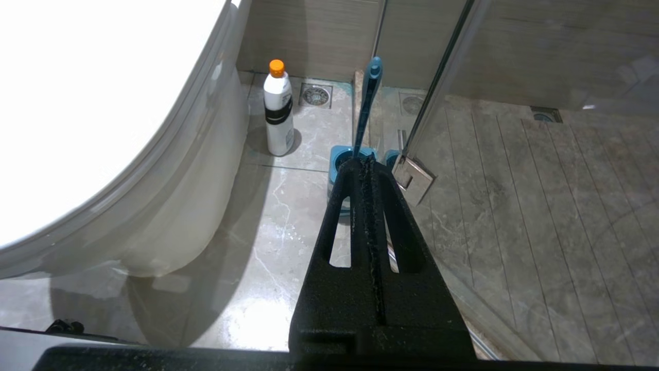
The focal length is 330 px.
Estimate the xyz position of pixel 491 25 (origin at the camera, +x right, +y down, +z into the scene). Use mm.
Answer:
(160, -161, 328)

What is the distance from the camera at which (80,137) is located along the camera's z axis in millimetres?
370

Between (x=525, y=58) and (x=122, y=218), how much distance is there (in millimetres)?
484

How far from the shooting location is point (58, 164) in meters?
0.352

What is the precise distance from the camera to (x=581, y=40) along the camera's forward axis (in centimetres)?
29.8

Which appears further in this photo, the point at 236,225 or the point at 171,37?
the point at 236,225

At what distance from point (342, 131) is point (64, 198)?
2.475ft

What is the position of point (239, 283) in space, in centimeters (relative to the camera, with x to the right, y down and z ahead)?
(-20.5, 21.5, 74.0)

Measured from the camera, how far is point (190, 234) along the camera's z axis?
0.681 m

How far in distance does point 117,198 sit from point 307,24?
0.763 m

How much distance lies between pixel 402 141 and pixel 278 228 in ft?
1.335

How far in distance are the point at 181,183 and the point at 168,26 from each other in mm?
252

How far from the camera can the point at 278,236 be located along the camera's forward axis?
806 mm

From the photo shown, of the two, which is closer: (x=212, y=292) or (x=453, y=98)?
(x=453, y=98)

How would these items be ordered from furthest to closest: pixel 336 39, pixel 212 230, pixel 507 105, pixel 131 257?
pixel 336 39 → pixel 212 230 → pixel 131 257 → pixel 507 105

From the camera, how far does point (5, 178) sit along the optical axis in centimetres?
34.0

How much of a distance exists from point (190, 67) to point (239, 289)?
1.592ft

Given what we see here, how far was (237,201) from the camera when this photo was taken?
32.73 inches

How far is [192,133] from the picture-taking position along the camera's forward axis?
1.581 feet

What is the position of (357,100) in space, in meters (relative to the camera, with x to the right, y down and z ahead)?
(0.080, -0.261, 1.008)

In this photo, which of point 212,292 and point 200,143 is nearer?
point 200,143

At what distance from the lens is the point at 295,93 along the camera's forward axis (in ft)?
3.421

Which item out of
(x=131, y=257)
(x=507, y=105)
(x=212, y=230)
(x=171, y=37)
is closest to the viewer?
(x=507, y=105)
